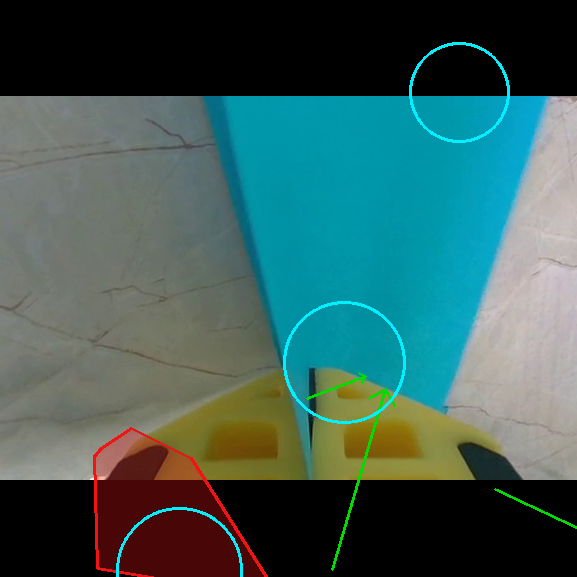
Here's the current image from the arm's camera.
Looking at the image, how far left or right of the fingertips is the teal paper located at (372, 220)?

It comes to 1.3 cm right.

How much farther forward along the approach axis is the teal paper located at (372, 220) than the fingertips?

2.1 cm.

